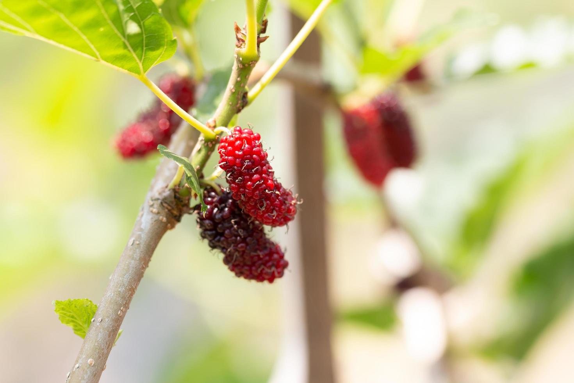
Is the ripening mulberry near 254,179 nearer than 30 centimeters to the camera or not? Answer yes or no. Yes
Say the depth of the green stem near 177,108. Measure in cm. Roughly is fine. 18 centimeters
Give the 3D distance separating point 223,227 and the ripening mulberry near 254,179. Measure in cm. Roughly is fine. 2 centimeters
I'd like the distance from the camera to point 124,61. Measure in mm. 186 millimeters
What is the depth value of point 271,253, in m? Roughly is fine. 0.20 meters
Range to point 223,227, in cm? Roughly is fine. 20 centimeters
